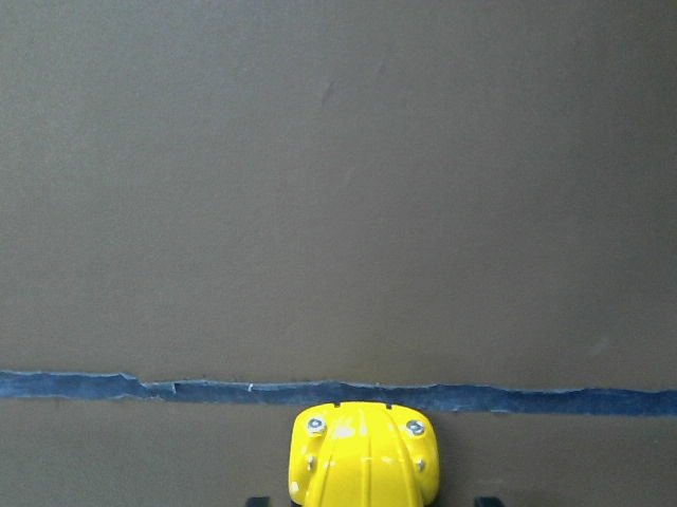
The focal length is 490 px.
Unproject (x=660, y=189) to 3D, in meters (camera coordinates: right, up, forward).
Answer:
(0.116, 0.024, 0.177)

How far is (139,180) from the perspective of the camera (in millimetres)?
172

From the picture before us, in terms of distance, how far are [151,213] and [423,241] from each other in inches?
3.77

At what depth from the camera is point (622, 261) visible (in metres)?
0.18

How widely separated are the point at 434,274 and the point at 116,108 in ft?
0.41

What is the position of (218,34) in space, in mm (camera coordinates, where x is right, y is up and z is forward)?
(-43, 79, 174)

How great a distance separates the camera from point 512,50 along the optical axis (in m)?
0.18

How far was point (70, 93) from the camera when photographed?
172 millimetres

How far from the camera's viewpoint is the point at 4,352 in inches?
6.68

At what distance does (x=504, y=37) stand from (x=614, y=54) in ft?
0.13

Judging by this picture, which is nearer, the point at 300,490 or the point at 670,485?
the point at 300,490

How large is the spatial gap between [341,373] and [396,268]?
0.136 feet

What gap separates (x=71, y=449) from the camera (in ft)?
0.56

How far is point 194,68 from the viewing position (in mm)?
174

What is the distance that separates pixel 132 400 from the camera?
0.558ft

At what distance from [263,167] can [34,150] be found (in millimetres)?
80

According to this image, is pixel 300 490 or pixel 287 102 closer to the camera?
pixel 300 490

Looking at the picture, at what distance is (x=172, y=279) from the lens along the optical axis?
172mm

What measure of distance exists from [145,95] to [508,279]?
0.14 meters

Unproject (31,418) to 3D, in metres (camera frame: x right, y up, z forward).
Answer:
(-0.106, -0.056, 0.169)
